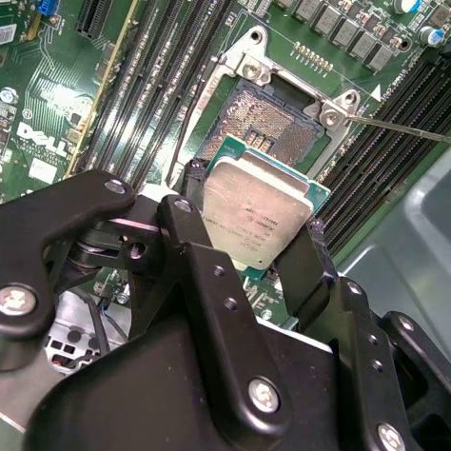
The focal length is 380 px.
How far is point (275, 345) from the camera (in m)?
0.086
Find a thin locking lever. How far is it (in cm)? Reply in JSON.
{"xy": [403, 128], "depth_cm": 14.9}
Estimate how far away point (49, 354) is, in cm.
27.5
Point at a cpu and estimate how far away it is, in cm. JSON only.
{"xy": [256, 214], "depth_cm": 14.8}
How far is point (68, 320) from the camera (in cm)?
29.0
